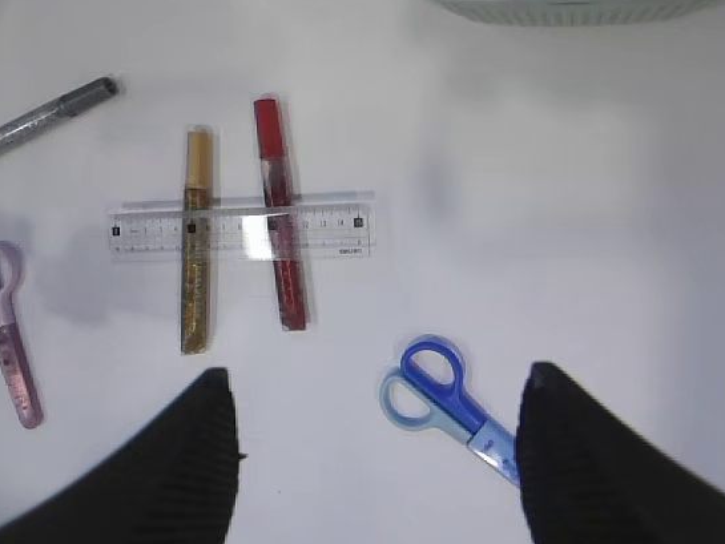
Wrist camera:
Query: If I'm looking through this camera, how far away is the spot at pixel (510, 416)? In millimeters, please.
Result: Around 346 mm.
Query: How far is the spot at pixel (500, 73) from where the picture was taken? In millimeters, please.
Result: Approximately 328 mm.
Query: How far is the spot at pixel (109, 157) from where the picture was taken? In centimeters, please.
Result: Approximately 40.6 cm.
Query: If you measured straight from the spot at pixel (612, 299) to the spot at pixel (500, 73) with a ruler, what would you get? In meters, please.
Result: Straight line: 0.127 m.
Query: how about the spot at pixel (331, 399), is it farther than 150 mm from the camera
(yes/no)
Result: yes
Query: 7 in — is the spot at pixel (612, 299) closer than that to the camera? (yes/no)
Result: no
